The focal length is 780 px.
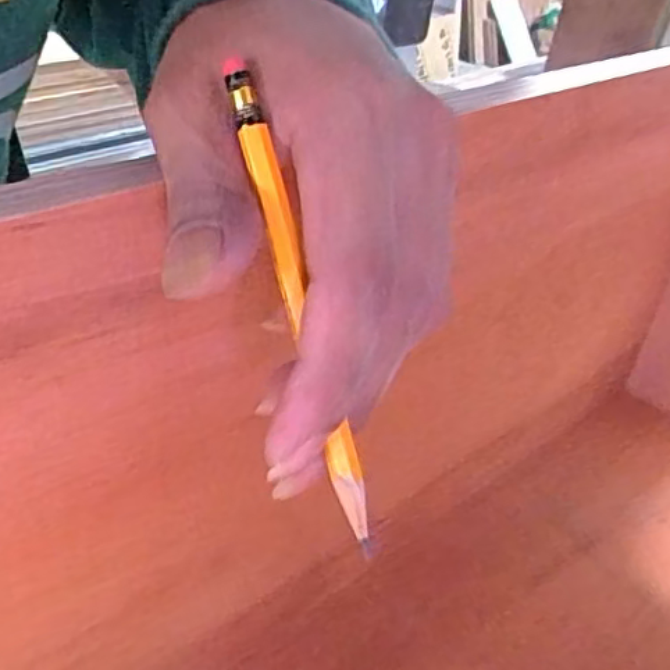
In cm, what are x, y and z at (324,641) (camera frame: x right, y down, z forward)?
(-0.7, 16.3, 42.8)

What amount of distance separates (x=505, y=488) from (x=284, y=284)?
38.0 centimetres

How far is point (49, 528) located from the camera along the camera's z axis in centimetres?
25.9

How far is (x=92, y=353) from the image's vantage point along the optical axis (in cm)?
23.2

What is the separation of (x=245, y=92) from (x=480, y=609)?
36.0 centimetres

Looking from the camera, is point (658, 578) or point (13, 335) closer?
point (13, 335)

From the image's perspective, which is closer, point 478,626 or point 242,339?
point 242,339

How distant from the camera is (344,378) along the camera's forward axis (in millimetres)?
178

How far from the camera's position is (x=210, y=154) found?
0.19m

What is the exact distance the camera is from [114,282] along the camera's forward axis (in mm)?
221

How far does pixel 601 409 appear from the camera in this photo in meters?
0.60

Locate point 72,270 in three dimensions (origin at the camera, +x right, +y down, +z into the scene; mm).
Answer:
(-73, -18, 209)

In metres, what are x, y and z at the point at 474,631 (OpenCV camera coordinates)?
(0.077, 0.164, 0.448)

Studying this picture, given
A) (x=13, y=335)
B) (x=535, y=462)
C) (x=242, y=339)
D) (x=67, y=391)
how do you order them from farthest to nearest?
(x=535, y=462), (x=242, y=339), (x=67, y=391), (x=13, y=335)

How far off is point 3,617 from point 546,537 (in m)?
0.35

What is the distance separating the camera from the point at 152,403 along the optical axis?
26.5 centimetres

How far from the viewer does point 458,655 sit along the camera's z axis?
436mm

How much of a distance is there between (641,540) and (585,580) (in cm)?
6.3

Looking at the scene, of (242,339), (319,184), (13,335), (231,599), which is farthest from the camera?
(231,599)

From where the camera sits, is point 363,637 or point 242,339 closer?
point 242,339

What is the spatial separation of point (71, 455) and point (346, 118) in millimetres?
144

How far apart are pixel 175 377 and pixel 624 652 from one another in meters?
0.33

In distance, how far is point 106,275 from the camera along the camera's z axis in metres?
0.22
